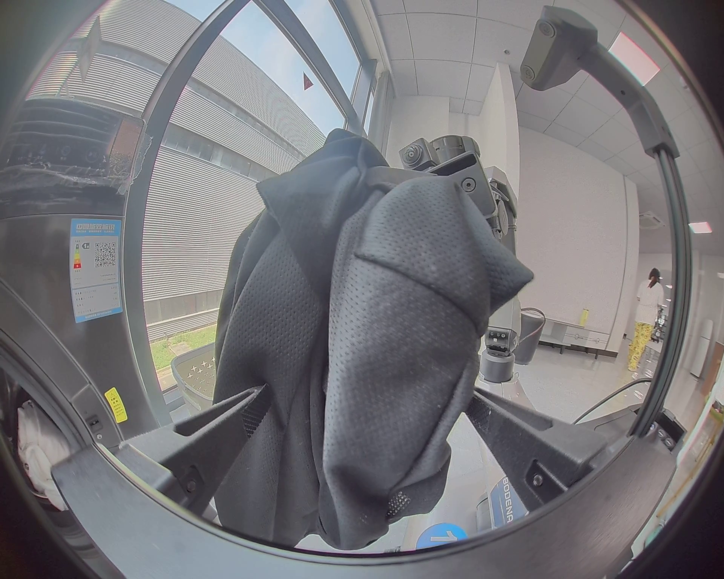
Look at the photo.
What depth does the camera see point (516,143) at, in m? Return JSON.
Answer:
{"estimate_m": 1.088}
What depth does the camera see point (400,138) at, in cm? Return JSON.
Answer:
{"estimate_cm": 174.1}
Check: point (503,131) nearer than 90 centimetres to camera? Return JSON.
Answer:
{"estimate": false}
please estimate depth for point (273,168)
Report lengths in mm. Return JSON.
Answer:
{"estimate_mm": 843}
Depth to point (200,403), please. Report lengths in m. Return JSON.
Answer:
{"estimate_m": 0.339}
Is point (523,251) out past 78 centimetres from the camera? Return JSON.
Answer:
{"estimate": true}
